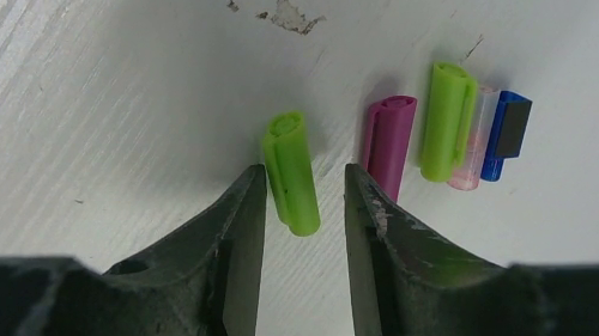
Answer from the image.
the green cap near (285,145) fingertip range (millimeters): 16
